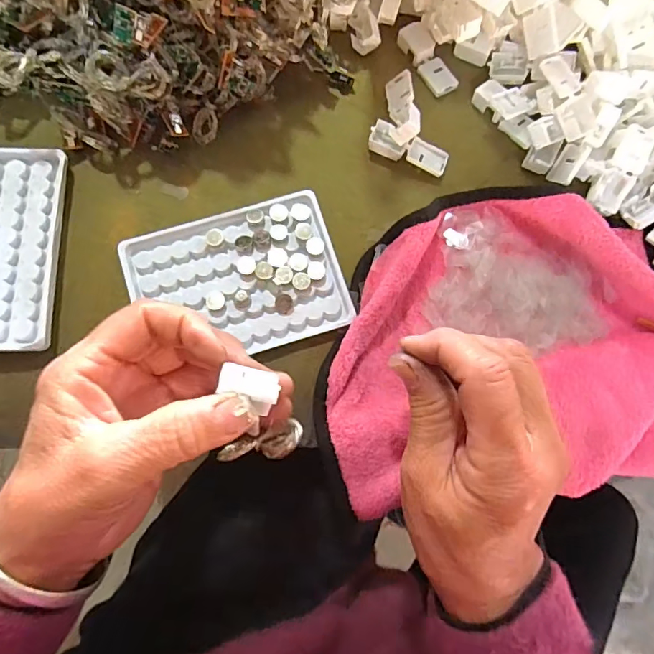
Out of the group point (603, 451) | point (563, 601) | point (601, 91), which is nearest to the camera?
point (563, 601)

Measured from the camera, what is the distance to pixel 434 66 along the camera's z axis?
338 mm

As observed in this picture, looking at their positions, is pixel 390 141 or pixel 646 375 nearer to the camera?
pixel 646 375

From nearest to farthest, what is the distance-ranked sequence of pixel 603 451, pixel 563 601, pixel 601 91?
pixel 563 601 → pixel 603 451 → pixel 601 91

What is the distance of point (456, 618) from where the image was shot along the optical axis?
0.236 metres

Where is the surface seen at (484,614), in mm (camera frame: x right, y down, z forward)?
(73, 133, 226)

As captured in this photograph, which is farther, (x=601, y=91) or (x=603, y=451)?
(x=601, y=91)

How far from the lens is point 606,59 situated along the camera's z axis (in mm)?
311

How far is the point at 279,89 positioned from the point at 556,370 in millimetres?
261

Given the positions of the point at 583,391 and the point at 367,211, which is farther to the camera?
the point at 367,211

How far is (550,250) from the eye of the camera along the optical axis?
312 millimetres

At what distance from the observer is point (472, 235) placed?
312 millimetres

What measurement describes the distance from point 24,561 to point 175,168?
23.7 cm

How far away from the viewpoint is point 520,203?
30.8cm

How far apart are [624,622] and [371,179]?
3.203 ft

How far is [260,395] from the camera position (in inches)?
8.61

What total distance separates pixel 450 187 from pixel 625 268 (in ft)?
0.391

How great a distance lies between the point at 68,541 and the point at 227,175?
0.230 m

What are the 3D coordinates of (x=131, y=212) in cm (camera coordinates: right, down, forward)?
(-12.9, -7.5, 31.4)

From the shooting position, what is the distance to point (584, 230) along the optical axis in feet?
0.951

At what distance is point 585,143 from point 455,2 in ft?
0.418

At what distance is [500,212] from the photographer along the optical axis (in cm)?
31.7

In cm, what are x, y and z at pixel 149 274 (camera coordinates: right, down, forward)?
(-11.4, -3.4, 30.6)
